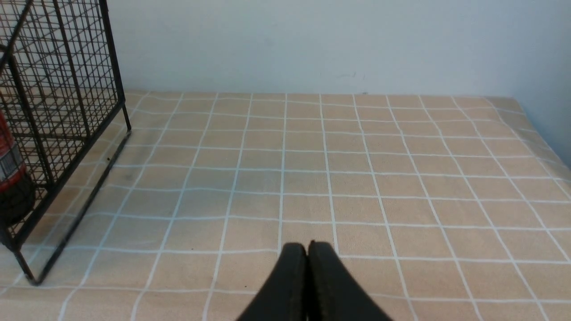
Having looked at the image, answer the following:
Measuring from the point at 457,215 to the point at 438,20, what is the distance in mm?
275

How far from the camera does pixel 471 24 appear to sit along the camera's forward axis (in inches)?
20.27

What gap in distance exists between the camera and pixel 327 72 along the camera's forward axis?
0.555 meters

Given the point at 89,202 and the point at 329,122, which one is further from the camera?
the point at 329,122

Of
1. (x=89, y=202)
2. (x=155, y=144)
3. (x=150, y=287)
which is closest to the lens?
(x=150, y=287)

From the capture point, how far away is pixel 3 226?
26.2 cm

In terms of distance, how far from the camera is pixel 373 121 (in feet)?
1.659

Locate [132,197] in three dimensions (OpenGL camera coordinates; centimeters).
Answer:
(-14.9, -2.8, -37.4)

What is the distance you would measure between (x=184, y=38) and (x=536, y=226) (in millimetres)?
452

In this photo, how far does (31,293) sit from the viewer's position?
285 millimetres

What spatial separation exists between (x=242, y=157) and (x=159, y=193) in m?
0.095

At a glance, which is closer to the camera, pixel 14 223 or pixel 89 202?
pixel 14 223

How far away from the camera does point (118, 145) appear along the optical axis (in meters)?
0.446

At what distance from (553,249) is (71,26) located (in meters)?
0.575

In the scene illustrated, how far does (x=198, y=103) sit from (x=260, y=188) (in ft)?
0.668

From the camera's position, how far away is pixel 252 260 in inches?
12.42

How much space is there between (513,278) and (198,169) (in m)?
0.295

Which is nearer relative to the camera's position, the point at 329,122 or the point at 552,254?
the point at 552,254

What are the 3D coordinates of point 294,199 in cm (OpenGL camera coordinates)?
(0.1, -3.0, -37.7)

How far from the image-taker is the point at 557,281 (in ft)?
1.001

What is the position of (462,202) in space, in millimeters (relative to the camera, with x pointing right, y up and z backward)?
(157, -32, -379)

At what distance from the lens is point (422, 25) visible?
1.694 ft

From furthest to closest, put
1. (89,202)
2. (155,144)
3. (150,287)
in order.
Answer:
1. (155,144)
2. (89,202)
3. (150,287)
